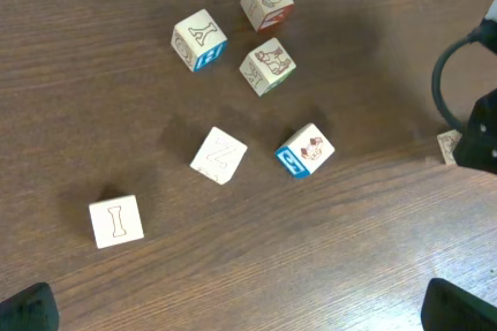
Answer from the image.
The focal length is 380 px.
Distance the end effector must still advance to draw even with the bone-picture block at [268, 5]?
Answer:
Close to 0.267 meters.
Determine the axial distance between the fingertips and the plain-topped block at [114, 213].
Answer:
About 0.140 meters, forward only.
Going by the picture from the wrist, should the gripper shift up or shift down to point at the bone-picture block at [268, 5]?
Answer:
That's a move up.
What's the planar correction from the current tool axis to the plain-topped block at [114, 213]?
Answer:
It's 0.084 meters to the left and 0.064 meters down.
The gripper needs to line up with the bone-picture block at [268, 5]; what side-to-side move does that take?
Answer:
From here, 0.022 meters to the right.
